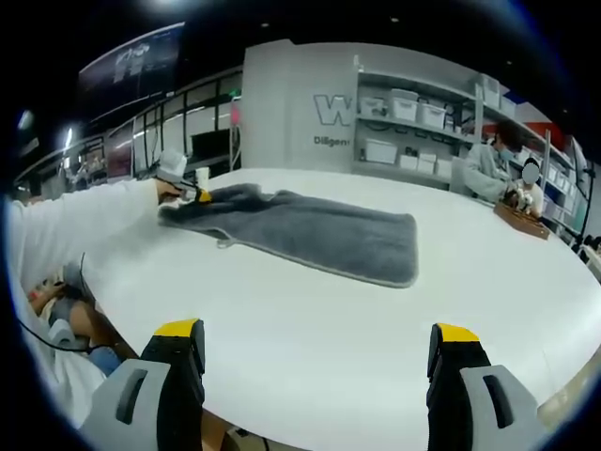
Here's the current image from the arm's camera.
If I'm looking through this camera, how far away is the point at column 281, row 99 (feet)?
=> 7.6 feet
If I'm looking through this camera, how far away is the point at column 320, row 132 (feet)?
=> 8.3 feet
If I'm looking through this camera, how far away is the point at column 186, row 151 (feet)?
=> 11.6 feet
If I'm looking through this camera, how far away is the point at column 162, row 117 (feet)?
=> 10.6 feet
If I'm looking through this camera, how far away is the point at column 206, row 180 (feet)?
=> 2.8 feet
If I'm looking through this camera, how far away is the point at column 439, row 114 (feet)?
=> 5.0 feet
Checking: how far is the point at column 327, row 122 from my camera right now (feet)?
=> 8.1 feet
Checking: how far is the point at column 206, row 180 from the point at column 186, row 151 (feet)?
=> 12.7 feet
